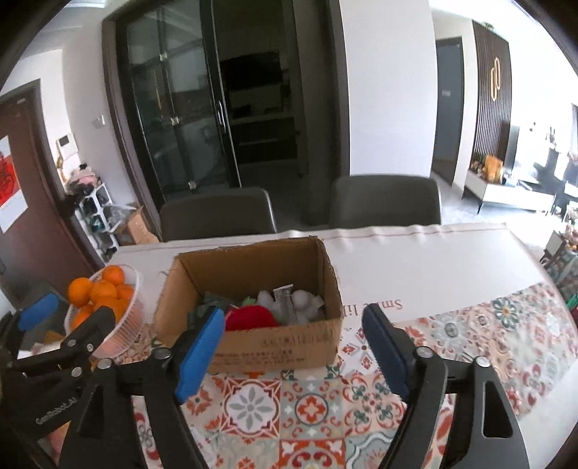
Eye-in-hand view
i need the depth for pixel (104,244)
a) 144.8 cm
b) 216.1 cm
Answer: a)
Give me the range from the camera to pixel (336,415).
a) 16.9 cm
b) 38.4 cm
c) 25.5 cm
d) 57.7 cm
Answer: c)
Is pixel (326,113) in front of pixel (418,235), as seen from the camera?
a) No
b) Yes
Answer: a)
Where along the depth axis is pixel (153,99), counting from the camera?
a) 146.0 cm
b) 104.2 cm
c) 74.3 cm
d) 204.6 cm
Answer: b)
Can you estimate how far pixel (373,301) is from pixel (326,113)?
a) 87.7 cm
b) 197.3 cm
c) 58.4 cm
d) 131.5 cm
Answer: d)
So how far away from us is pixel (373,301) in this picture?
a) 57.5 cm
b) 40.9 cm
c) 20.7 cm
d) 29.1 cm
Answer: b)
